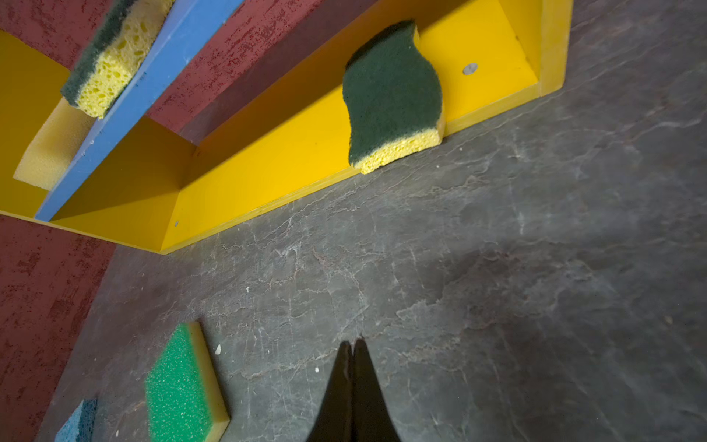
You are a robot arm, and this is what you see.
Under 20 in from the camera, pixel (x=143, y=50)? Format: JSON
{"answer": true}
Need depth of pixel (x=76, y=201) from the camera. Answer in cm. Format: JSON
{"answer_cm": 31.7}
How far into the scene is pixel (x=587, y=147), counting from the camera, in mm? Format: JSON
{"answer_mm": 130}
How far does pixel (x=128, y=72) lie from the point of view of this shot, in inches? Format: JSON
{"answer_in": 6.2}
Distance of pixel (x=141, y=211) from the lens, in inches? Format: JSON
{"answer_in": 14.7}
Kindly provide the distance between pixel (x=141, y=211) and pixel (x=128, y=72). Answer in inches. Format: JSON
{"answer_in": 11.3}
